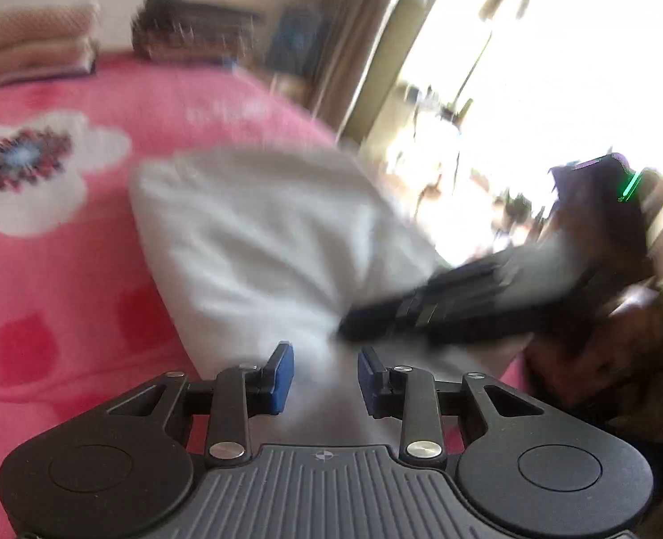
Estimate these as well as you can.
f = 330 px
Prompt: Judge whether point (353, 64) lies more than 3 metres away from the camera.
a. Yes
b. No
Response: b. No

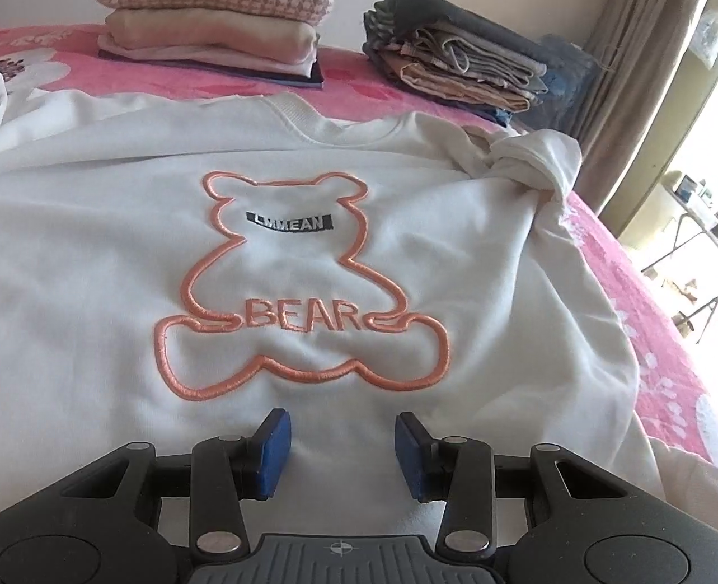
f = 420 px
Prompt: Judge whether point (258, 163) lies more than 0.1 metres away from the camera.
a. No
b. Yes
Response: b. Yes

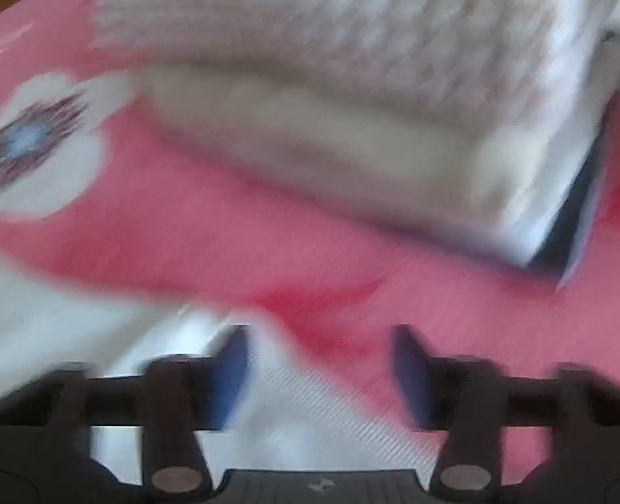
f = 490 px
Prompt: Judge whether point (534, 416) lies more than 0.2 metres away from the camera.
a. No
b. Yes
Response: a. No

